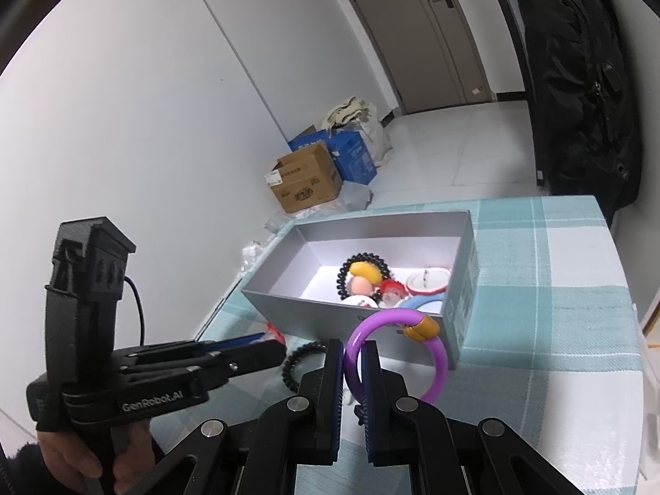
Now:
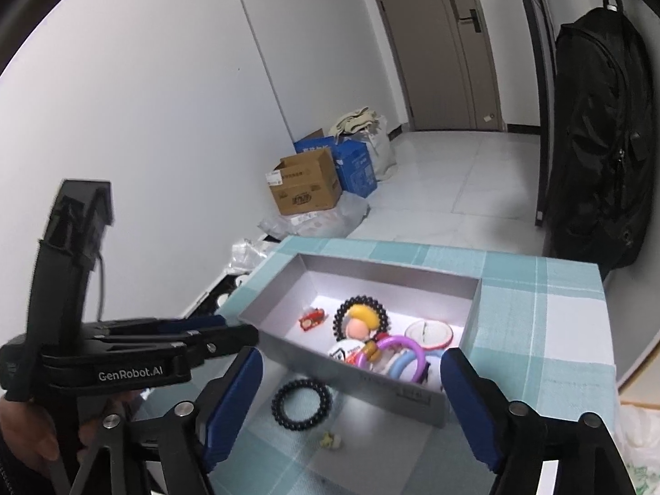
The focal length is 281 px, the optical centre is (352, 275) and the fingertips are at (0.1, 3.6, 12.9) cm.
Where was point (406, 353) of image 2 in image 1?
[409, 299]
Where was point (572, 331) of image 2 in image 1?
[577, 258]
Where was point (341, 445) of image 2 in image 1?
[351, 400]
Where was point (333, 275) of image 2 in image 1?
[332, 241]
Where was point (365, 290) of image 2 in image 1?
[364, 247]
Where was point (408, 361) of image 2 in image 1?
[413, 307]
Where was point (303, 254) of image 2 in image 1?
[299, 225]
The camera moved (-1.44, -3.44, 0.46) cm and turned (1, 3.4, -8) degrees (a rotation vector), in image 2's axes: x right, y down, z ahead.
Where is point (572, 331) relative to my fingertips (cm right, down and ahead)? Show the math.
Match in image 1: (577, 258)
Lens distortion: too large to triangulate
Estimated depth ~ 18.8 cm
Right of the camera ~ 19.5 cm
Down from the camera ~ 4.9 cm
From the fingertips = (right, down, depth) - fingertips = (19.5, 4.9, 18.8) - (0.1, 3.6, 12.9) = (19.4, 1.3, 5.9) cm
Would closing now pinch that exact spot? no
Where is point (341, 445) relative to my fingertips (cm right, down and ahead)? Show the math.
Match in image 1: (351, 400)
Lens distortion: too large to triangulate
Estimated depth ~ 18.2 cm
Right of the camera ~ -0.8 cm
Down from the camera ~ 12.7 cm
From the fingertips = (right, down, depth) - fingertips = (-0.8, 12.7, 18.2) - (0.1, 3.6, 12.9) = (-0.9, 9.1, 5.3) cm
Would closing now pinch that exact spot? no
